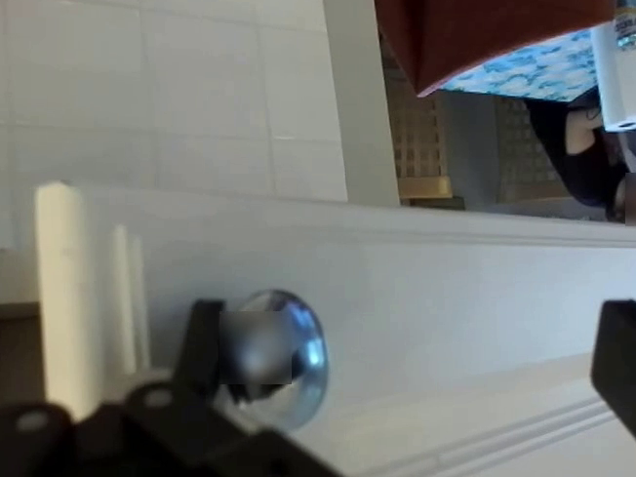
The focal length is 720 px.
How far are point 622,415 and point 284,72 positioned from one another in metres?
0.603

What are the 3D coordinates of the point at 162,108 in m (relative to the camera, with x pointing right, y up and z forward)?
(-0.139, 0.116, 0.632)

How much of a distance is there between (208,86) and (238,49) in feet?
0.180

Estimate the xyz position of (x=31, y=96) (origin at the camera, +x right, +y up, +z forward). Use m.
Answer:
(-0.231, 0.115, 0.567)

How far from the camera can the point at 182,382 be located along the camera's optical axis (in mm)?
121

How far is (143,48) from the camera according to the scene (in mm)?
633

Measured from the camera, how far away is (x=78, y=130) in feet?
1.917

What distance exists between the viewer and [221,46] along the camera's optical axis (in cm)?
67.8

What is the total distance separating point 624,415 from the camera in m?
0.152

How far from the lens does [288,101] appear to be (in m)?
0.708

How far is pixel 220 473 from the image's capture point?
0.292 feet

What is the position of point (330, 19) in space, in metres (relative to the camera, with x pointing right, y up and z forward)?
(0.012, 0.227, 0.743)

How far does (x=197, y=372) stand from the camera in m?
0.125

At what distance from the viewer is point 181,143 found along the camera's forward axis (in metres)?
0.631

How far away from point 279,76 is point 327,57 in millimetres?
60

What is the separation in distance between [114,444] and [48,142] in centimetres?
50.6
